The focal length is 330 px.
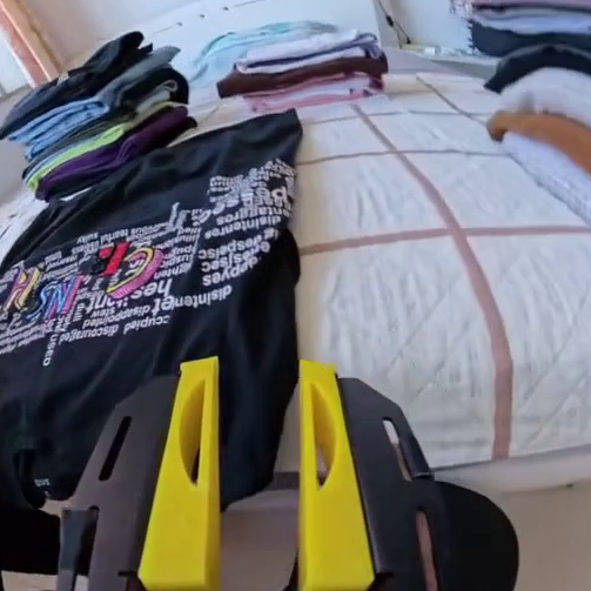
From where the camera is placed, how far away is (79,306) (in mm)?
281

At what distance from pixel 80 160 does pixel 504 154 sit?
74.8cm

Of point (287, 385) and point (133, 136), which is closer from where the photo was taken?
point (287, 385)

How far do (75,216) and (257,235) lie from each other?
1.038ft

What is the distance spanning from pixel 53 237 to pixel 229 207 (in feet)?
0.912

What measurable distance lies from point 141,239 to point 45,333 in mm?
139

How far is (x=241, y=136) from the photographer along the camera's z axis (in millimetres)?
464

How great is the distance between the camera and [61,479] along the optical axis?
0.698 ft

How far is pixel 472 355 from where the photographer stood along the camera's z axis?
0.182m

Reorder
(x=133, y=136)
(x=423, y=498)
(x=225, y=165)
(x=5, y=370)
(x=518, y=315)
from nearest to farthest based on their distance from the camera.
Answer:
(x=423, y=498) → (x=518, y=315) → (x=5, y=370) → (x=225, y=165) → (x=133, y=136)

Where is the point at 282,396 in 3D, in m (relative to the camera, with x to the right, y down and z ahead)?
(-0.007, 0.058, 0.184)

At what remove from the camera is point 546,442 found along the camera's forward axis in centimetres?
16.4

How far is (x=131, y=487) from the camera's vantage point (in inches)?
2.42

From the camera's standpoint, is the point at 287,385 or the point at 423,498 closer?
the point at 423,498

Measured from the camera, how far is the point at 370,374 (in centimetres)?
18.8

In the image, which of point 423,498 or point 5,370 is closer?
point 423,498

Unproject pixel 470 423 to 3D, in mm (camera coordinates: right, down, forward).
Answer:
(108, 69, 174)

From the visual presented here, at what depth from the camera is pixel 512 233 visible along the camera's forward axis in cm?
24.0

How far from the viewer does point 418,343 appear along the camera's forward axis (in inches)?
7.55

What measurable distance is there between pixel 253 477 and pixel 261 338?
0.084 metres

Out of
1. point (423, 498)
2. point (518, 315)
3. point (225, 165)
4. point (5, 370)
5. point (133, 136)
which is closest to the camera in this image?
point (423, 498)

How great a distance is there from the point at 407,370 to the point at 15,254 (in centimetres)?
60.2

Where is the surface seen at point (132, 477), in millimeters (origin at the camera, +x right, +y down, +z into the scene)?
(-40, 42, 64)
